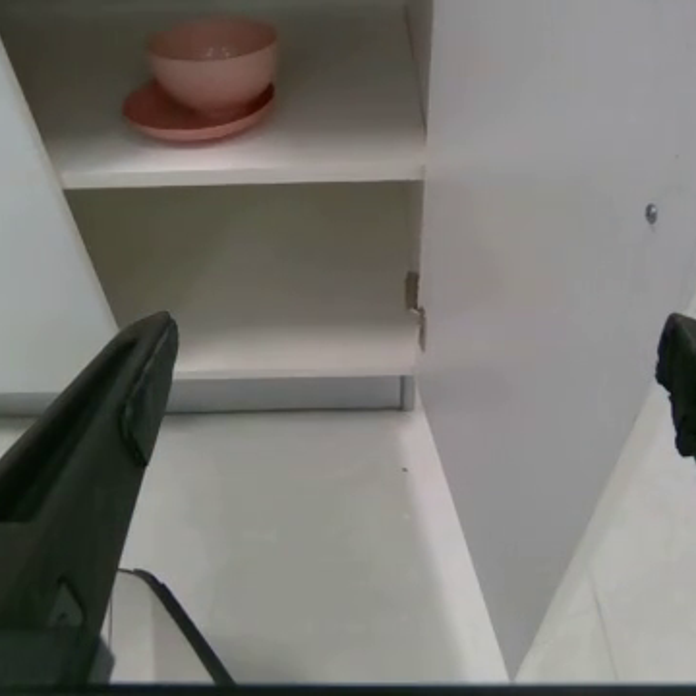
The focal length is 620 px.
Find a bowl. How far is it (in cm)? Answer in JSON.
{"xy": [215, 80], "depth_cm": 64.1}
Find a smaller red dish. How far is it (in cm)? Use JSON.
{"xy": [159, 116], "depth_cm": 67.4}
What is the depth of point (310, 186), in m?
1.030
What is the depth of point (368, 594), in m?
0.749
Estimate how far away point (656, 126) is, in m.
0.258
